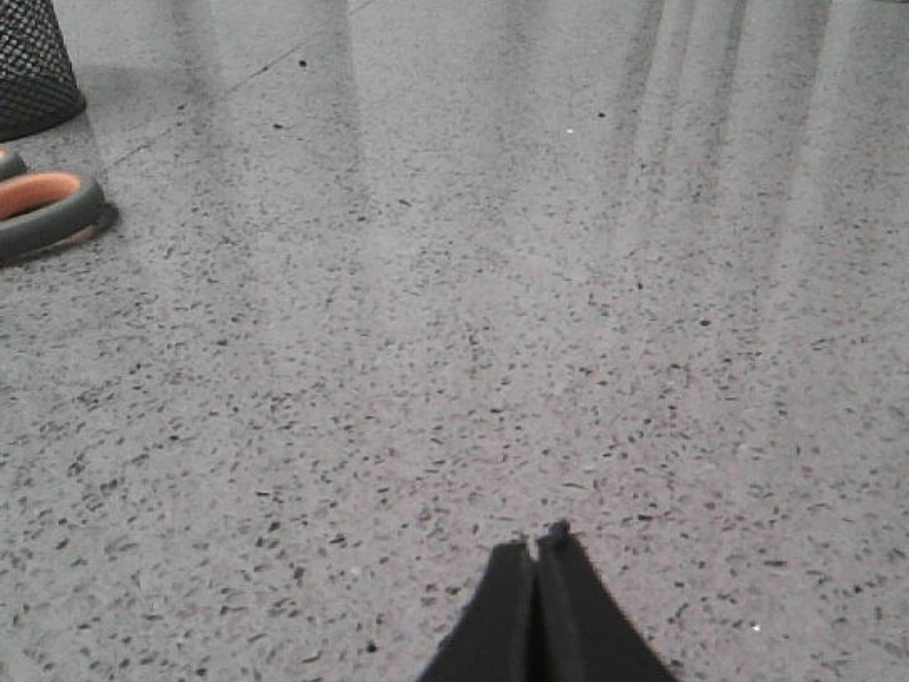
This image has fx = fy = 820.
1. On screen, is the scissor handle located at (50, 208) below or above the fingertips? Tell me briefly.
The scissor handle located at (50, 208) appears above the fingertips in the camera image.
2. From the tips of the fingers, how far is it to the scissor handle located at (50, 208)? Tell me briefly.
Looks like 9.5 inches.
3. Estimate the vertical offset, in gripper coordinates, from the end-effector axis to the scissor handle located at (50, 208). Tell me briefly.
Move 1.1 inches up.
